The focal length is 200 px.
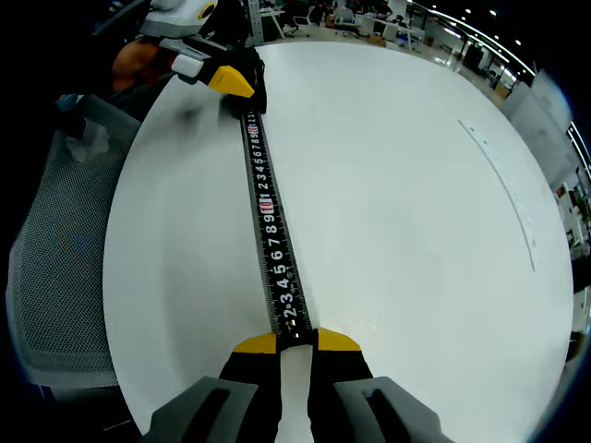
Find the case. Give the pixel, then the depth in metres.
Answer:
[259, 90], 0.179 metres

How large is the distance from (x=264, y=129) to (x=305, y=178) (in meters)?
0.08

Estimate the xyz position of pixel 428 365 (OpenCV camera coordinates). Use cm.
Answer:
(11.2, 11.3, 11.1)

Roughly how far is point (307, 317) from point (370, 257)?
0.227ft

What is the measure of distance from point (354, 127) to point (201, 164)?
0.558 ft

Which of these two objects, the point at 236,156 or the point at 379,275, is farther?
the point at 236,156

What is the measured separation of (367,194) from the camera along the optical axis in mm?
162

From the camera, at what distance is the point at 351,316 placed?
5.10 inches

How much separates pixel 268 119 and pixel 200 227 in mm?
142

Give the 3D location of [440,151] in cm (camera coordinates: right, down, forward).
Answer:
(18.4, -10.5, 18.4)

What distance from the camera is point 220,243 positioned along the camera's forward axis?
0.15 m

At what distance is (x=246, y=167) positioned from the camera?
17.2 cm

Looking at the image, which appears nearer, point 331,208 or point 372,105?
point 331,208

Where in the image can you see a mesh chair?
[56, 249]

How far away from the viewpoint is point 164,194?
16.7 cm

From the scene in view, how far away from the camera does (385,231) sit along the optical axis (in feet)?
0.49

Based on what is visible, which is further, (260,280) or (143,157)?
(143,157)

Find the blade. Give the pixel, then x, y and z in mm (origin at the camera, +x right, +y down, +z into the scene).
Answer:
(269, 222), at (-19, -7, 130)

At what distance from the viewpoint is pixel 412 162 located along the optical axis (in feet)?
0.57

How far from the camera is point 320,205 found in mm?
158
